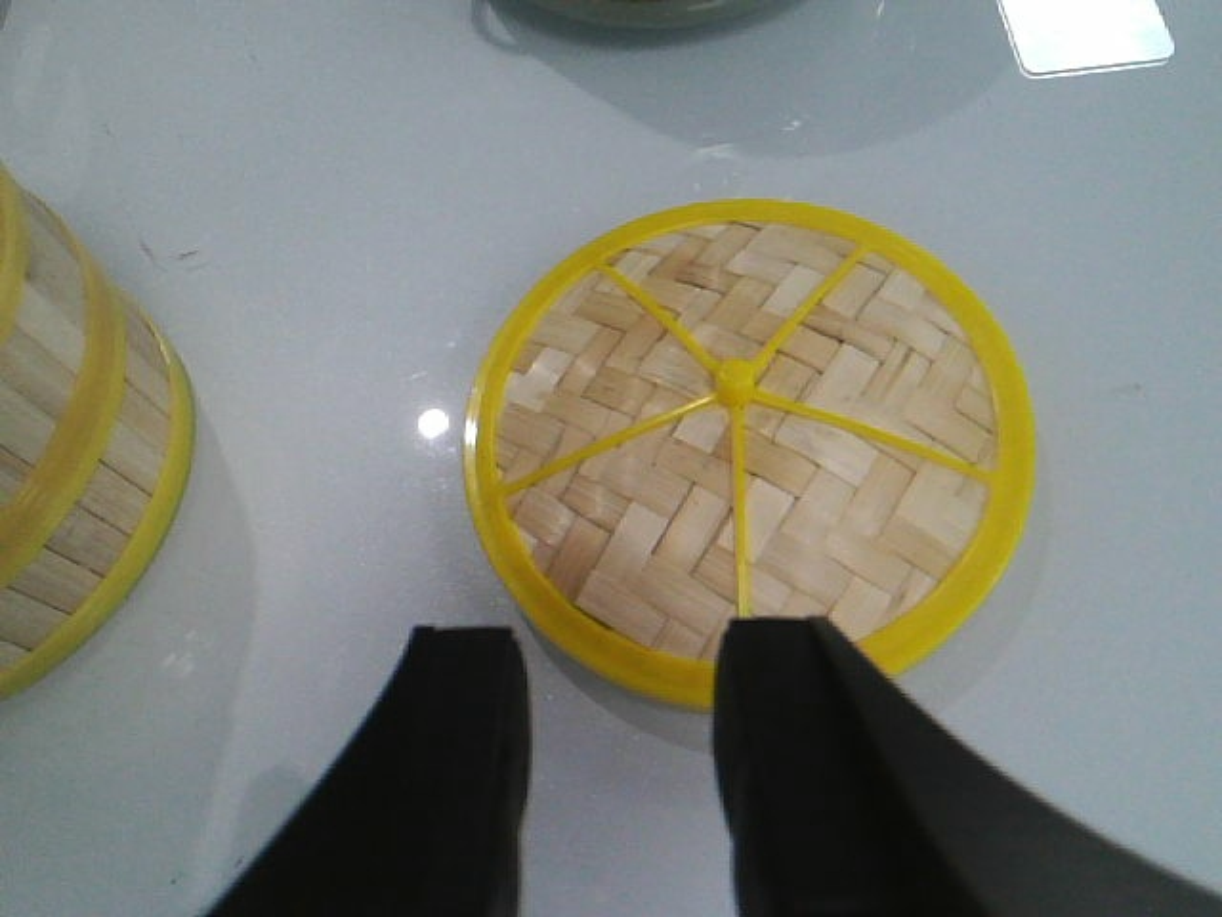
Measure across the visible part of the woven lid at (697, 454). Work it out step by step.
Physical size ~ 21.6 cm
Edges: (469, 496), (1026, 396)
Size in the image = sqrt((1026 - 469)**2 + (496 - 396)**2) = 566 px
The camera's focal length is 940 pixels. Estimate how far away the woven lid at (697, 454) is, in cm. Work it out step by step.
Distance from the camera = focal length * physical size / size in the image = 940 * 21.6 / 566 = 35.9 cm
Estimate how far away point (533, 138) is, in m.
0.475
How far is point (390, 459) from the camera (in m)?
0.399
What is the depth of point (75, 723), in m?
0.362
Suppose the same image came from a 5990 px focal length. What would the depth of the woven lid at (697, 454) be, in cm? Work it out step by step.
Distance from the camera = focal length * physical size / size in the image = 5990 * 21.6 / 566 = 228.6 cm
